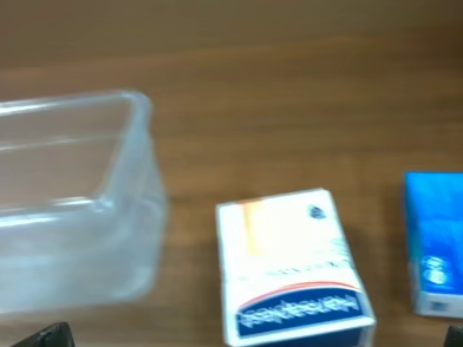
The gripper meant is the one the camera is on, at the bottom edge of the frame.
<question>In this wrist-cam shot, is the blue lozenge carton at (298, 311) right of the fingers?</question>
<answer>Yes</answer>
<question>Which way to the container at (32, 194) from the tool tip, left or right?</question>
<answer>Left for the container at (32, 194).</answer>
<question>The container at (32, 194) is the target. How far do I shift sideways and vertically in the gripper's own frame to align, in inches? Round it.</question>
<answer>The gripper should go 9 inches left and 3 inches down.</answer>
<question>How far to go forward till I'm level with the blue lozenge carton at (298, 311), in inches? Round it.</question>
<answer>4 inches in the pointing direction.</answer>
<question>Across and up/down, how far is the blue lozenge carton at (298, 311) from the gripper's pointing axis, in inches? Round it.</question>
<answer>You'd move 1 inch right and 3 inches down.</answer>
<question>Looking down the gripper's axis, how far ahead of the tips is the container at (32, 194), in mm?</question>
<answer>Close to 268 millimeters.</answer>
